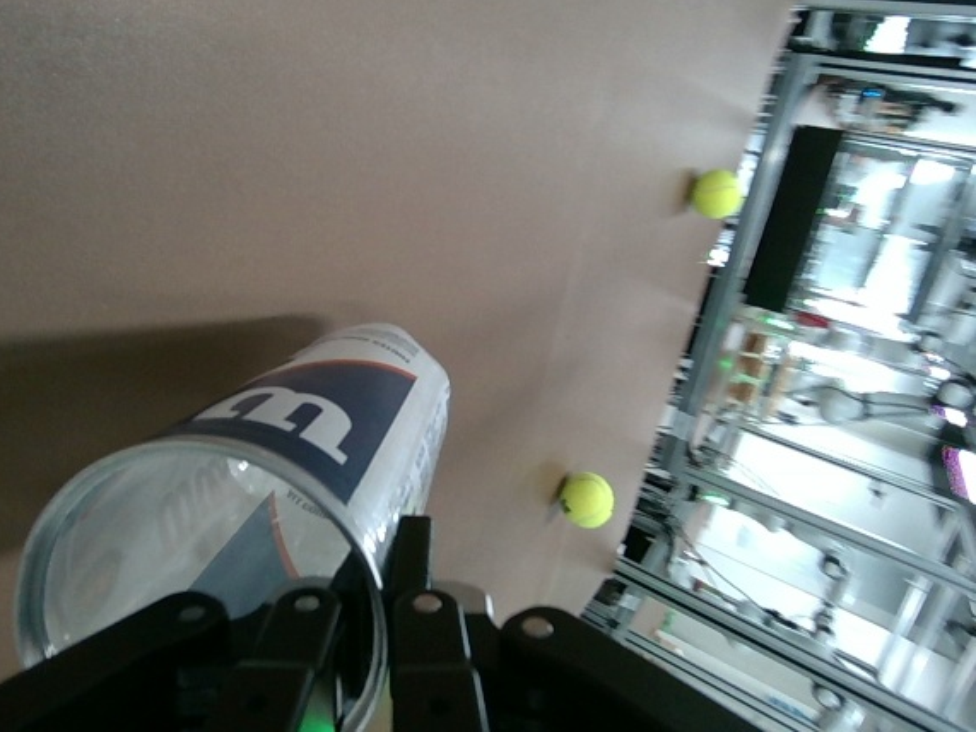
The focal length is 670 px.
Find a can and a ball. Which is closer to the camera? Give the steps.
Can: at (294, 474), depth ≈ 13.7 cm
Ball: at (587, 496), depth ≈ 81.3 cm
Depths: 13.7 < 81.3
Closer: can
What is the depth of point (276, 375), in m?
0.20
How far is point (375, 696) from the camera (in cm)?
12.3
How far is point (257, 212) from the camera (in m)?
0.27
